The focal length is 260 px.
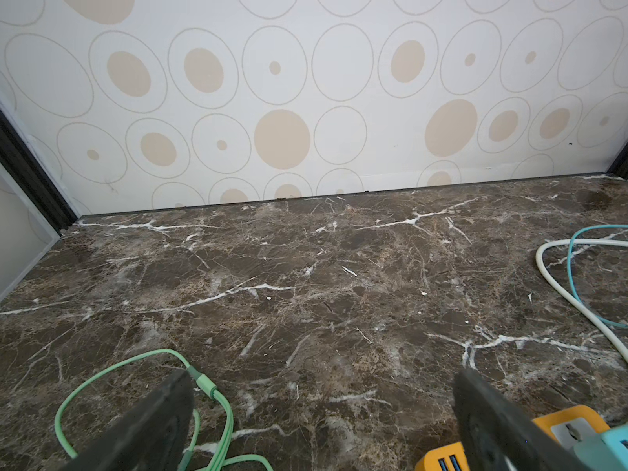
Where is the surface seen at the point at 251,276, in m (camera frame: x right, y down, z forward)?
(-0.089, 0.054, 0.381)

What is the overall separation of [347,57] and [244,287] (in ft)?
1.240

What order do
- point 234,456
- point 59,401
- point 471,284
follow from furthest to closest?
point 471,284 → point 59,401 → point 234,456

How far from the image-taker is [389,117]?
49.6 centimetres

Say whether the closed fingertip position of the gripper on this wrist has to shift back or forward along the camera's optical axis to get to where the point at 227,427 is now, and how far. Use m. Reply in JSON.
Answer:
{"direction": "forward", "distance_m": 0.139}

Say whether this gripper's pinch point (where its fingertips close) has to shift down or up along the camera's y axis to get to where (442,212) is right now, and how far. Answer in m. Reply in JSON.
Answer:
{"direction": "up", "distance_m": 0.091}

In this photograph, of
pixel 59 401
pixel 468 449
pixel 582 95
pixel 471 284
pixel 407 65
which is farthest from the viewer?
pixel 582 95

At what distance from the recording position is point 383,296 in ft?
1.135

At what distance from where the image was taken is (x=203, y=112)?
0.460 meters

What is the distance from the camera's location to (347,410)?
25.1 cm

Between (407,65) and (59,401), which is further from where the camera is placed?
(407,65)

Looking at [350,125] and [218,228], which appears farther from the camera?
[350,125]

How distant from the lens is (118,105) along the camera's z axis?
439 millimetres

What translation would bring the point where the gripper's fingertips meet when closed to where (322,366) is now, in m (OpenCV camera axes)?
(0.007, 0.080, 0.189)

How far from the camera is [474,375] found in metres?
0.085

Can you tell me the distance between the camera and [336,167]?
544 millimetres

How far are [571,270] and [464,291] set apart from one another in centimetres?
17.0

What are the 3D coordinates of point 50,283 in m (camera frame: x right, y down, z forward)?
(-0.376, 0.064, 0.387)

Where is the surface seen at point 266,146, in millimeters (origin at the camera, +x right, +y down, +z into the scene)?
(-90, -157, 505)

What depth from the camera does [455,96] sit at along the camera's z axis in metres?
0.483

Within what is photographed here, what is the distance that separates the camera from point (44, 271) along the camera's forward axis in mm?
405

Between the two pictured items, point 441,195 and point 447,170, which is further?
point 447,170

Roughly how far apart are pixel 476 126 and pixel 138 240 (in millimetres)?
658

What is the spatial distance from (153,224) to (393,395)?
45.9 centimetres

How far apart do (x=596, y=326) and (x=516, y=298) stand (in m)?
0.082

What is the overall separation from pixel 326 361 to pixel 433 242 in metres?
0.251

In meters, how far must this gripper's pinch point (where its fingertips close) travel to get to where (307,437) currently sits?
0.187
